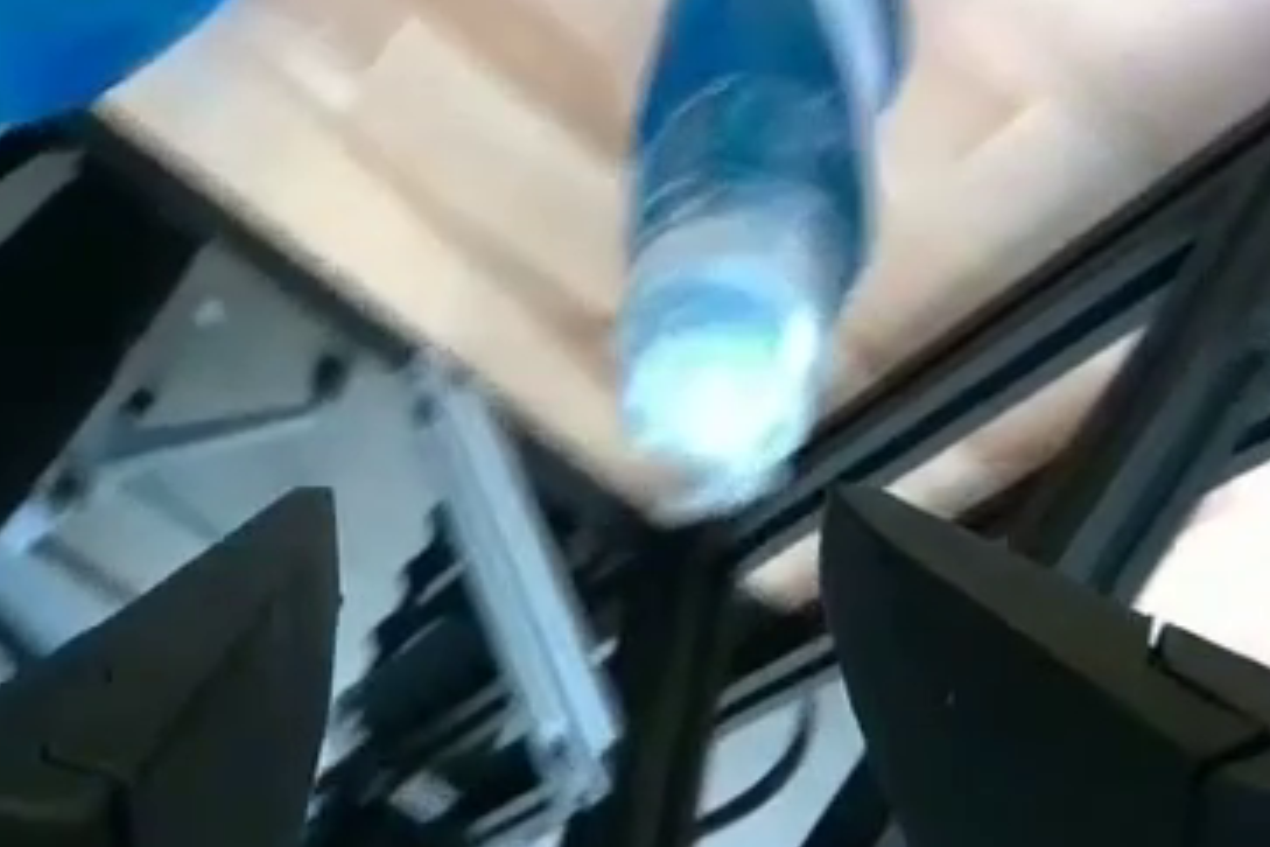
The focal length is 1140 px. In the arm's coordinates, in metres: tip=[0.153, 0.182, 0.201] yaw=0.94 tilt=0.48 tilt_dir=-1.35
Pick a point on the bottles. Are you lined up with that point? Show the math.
Bottles: pixel (732, 257)
Where the gripper would land: (753, 130)
Gap right in the image ≈ 0.002 m
Gap up in the image ≈ -0.006 m
Image right, in the arm's axes = (cos(yaw), sin(yaw)) = (cos(0.94), sin(0.94)) = (0.590, 0.808)
Image up, in the arm's axes = (-sin(yaw), cos(yaw)) = (-0.808, 0.590)
Move = gap right * image right + gap up * image up = 0.002 * (0.590, 0.808) + (-0.006) * (-0.808, 0.590) = (0.006, -0.002) m
Target = tip + move = (0.153, 0.182) + (0.006, -0.002) = (0.159, 0.180) m
Length of the move = sqrt(0.006^2 + (-0.002)^2) = 0.006 m
Lined up (within 0.02 m)? 0.006 < 0.02, so yes
